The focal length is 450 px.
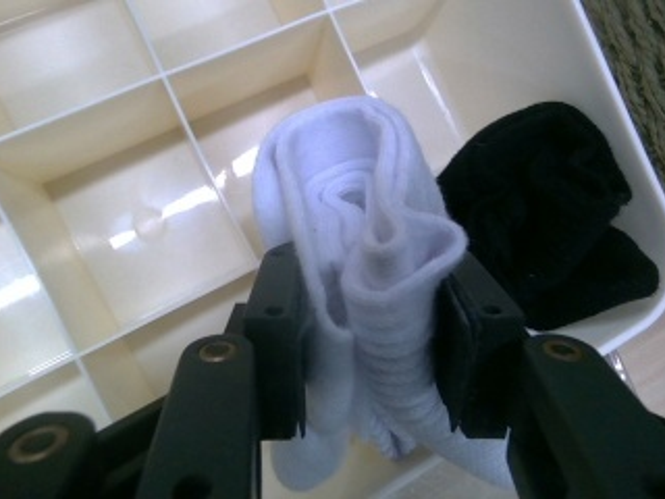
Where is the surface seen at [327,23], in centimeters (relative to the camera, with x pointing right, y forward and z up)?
(-0.2, 14.8, 7.5)

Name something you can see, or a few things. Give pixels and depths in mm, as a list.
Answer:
- divided cream organizer box (71,188): 167 mm

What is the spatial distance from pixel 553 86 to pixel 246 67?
104mm

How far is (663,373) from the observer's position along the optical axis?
230mm

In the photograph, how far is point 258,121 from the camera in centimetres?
18.4

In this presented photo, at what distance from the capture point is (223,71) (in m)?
0.149

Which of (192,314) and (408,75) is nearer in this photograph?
(192,314)

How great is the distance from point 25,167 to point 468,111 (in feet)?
0.556

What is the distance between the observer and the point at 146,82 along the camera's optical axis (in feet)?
0.427

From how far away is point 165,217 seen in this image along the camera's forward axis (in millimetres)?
175

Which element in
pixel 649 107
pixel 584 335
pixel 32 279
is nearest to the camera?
pixel 584 335

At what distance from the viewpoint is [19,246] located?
124mm

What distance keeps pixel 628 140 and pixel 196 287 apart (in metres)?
0.156

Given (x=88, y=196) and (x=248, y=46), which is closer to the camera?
(x=248, y=46)

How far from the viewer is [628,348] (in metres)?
0.225

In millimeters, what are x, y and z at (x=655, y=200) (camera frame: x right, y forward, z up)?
(98, 138, 15)

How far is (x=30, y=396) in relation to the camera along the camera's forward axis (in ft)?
0.535

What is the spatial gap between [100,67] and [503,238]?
161mm
